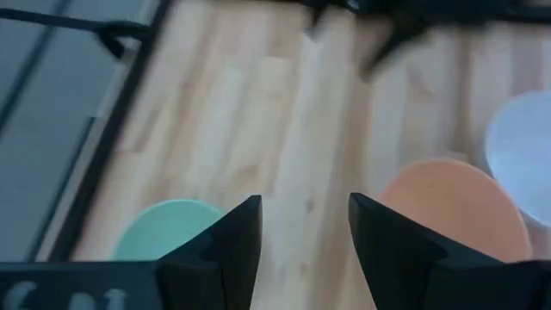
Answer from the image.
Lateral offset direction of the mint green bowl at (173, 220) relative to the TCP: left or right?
left
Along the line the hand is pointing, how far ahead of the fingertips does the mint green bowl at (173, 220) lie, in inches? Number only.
7.2
